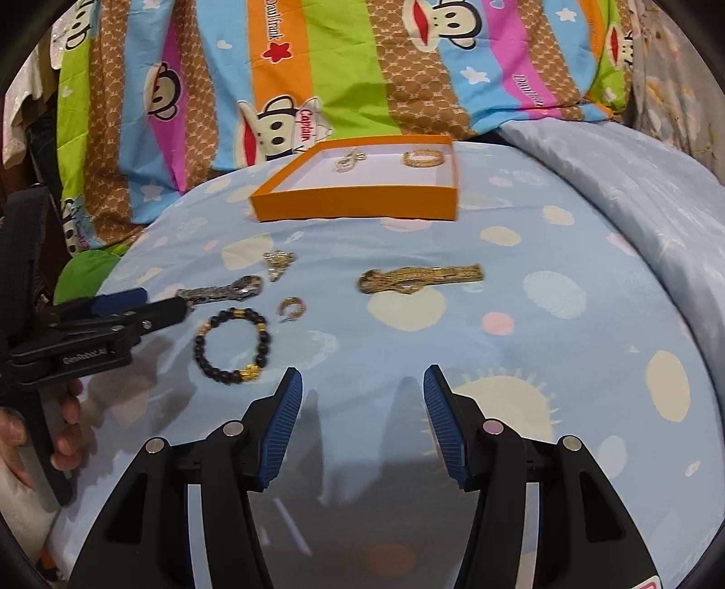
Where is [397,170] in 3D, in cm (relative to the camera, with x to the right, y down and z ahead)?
(4.2, -17.2, 32.7)

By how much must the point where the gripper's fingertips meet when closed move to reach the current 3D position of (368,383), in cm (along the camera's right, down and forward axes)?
(0.1, 0.3, 1.1)

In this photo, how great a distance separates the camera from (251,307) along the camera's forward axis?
7.56 inches

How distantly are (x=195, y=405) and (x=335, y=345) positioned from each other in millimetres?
97

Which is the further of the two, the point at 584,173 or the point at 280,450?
the point at 584,173

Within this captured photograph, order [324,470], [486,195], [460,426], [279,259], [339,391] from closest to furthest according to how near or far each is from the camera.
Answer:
[460,426]
[324,470]
[339,391]
[279,259]
[486,195]

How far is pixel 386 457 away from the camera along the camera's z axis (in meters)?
0.11

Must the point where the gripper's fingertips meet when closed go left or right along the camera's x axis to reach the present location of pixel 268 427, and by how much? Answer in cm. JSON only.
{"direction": "left", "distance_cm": 3.0}

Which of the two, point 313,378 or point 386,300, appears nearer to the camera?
point 313,378

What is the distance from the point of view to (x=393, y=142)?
1.194 ft

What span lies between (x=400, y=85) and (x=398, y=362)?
1.810 feet

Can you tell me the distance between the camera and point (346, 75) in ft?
1.42

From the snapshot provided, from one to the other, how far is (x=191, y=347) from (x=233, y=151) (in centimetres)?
51.1

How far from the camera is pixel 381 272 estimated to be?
0.636 feet

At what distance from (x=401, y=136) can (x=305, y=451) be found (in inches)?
15.92

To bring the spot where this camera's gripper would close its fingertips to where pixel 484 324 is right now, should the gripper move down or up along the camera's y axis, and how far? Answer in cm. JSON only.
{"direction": "up", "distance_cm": 2.5}

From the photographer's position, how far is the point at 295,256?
22.4 cm

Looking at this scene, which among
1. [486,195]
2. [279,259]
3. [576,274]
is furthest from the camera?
[486,195]

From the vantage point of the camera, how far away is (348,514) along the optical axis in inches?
3.84

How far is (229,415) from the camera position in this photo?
136 millimetres

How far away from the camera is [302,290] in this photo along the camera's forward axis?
0.20 meters

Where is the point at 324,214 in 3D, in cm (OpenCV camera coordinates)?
(-3.8, -8.6, 25.7)

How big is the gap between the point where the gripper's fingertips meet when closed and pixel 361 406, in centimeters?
1.4

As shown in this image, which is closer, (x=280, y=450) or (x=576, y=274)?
(x=280, y=450)

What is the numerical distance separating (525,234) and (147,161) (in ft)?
2.53

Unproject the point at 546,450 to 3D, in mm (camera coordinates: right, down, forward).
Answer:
(56, 44, 64)

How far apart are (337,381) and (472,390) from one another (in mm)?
70
